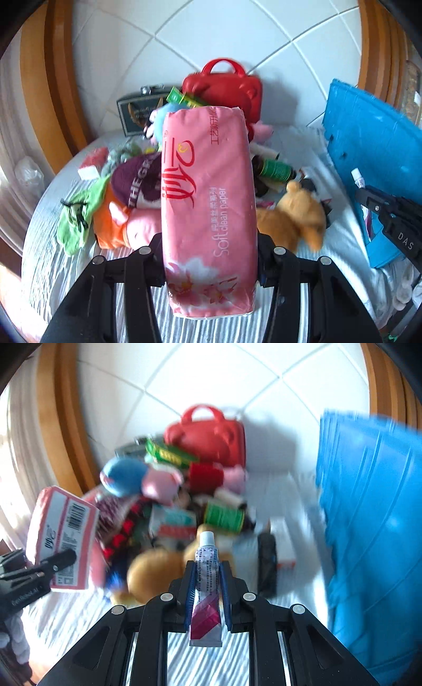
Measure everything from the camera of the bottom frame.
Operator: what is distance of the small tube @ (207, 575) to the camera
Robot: The camera is 11.1 centimetres from the small tube @ (207, 575).
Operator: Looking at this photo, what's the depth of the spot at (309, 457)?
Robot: Depth: 58.5 centimetres.
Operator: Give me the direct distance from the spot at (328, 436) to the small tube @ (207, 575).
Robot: I get 38.5 centimetres.
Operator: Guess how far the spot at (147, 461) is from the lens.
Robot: The depth is 53.2 centimetres.
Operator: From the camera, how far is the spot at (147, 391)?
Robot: I'd estimate 52.4 centimetres.
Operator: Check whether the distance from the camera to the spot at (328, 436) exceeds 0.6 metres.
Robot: nope
